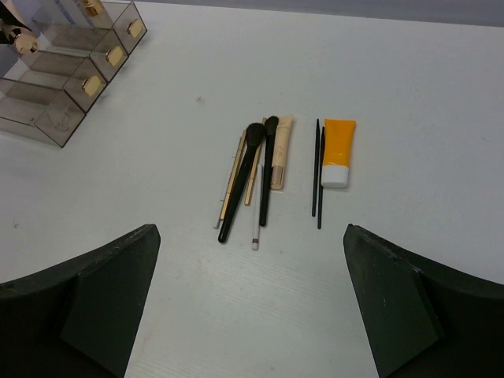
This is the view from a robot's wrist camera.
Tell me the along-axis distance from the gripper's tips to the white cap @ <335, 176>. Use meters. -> approx. 0.199 meters
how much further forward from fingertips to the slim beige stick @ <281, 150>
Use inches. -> approx. 9.9 inches
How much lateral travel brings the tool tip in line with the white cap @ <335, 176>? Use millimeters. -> 112 millimeters right
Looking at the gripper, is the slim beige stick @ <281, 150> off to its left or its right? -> right
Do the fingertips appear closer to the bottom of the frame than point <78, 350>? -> no
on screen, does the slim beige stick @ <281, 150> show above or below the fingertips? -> above
